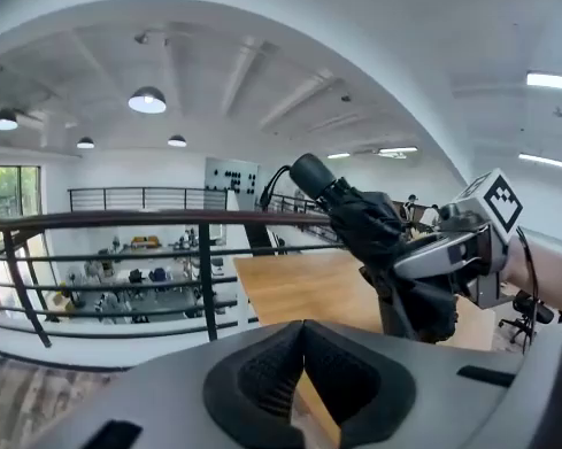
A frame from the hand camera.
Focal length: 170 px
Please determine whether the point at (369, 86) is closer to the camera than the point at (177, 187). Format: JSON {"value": true}
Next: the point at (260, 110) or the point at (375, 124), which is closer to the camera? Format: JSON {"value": "point at (375, 124)"}
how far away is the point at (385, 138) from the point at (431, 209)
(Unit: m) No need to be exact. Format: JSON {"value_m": 2.7}
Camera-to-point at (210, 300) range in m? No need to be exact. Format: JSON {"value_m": 1.0}
